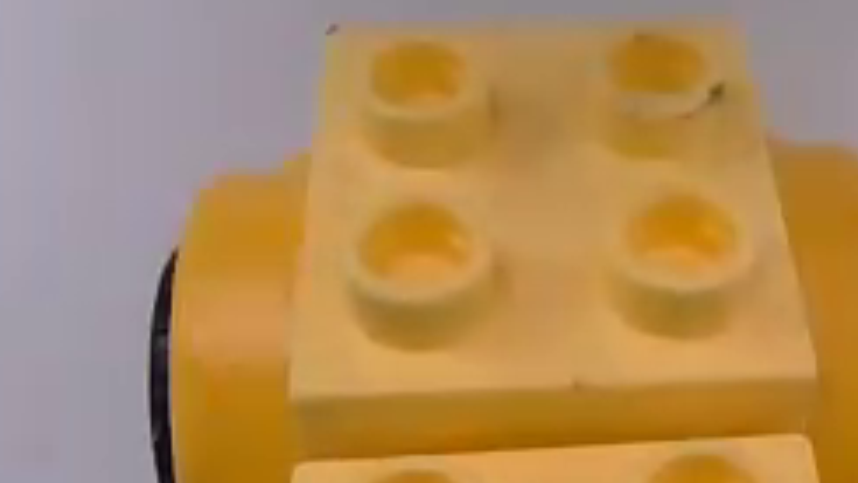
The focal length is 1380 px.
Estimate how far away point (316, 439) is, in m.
0.084
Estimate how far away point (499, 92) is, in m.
0.097
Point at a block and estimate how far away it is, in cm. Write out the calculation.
Position in the image: (544, 260)
Edge pixels: (304, 244), (783, 224)
Apparent span = √((783 - 304)² + (244 - 224)²) = 479 px
Physical span ≈ 3.1 cm
Depth = focal length · physical span / apparent span = 1380 · 3.1 / 479 = 8.9 cm
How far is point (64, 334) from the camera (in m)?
0.143
